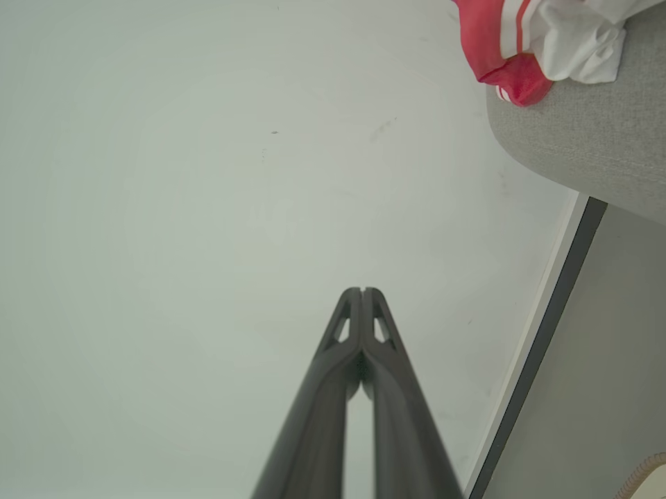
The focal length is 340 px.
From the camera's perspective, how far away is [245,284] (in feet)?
2.163

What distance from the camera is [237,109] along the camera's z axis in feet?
1.781

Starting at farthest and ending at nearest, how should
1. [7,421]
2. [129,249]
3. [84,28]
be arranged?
[7,421]
[129,249]
[84,28]

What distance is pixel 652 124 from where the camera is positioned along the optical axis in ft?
0.548

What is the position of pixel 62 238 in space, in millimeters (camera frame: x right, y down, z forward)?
(-477, -19, 628)

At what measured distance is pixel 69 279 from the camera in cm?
66.1

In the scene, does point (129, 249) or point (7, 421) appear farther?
point (7, 421)

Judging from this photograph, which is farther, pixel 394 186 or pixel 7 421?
pixel 7 421

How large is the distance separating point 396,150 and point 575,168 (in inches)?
12.80

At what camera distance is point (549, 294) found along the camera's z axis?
64.5 centimetres

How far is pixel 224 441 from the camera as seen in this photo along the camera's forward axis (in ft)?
2.733

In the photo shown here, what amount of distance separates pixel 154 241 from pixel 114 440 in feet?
1.884

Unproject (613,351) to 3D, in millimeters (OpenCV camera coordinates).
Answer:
(495, 179, 534)

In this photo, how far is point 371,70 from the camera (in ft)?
1.688

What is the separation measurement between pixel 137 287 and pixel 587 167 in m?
0.717

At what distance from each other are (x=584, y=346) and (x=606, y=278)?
0.143m

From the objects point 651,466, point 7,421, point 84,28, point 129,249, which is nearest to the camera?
point 651,466

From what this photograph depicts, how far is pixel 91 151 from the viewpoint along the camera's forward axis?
0.571 meters

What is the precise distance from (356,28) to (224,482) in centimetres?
108.4

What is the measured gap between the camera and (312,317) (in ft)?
2.247

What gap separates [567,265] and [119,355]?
36.82 inches

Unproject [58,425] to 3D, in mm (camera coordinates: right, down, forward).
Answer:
(-662, 424, 812)

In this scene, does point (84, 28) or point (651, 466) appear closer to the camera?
point (651, 466)
